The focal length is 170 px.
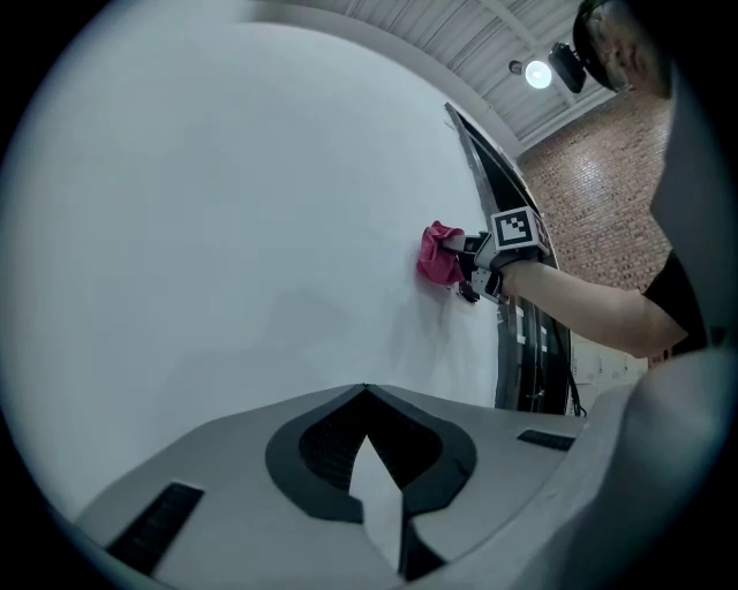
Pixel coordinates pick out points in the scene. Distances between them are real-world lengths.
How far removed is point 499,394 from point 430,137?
967 millimetres

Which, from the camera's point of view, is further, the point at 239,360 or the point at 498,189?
the point at 498,189

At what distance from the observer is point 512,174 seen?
4.342ft

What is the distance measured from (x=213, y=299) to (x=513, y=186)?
1.980m

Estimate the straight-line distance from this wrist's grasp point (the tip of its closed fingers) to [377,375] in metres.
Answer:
0.158

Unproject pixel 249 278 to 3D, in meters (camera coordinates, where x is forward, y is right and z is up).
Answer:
(0.198, -0.155, 0.017)

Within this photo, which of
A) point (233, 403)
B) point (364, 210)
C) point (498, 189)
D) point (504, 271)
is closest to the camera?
point (233, 403)

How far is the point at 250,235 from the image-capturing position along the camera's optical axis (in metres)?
0.208

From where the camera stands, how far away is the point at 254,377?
17.6 centimetres

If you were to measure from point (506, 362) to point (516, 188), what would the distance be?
164.1 cm

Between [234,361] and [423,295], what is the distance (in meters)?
0.318

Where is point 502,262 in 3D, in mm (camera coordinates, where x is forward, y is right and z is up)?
(236, 209, 46)

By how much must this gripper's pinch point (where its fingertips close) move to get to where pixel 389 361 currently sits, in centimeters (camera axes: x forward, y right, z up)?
(15.3, 2.2, -5.8)

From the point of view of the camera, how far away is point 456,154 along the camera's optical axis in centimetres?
65.4

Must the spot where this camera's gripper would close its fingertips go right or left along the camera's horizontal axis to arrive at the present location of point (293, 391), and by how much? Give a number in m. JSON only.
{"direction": "left", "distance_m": 0.105}

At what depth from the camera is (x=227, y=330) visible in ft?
0.569

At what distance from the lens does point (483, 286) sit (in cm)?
26.8

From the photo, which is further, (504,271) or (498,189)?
(498,189)

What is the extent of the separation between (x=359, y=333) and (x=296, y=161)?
0.324 metres

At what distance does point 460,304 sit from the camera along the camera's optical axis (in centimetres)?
37.6

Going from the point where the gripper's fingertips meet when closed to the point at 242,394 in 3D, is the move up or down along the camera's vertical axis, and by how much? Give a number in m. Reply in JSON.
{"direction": "down", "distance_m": 0.072}

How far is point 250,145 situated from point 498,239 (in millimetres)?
459

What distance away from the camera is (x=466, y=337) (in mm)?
363

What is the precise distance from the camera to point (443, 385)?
30.3cm

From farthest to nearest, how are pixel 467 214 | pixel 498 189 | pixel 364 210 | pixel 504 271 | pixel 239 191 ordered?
pixel 498 189 → pixel 467 214 → pixel 364 210 → pixel 504 271 → pixel 239 191

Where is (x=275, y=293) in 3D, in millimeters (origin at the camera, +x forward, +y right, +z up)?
(210, -124, -3)

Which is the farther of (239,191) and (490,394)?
(490,394)
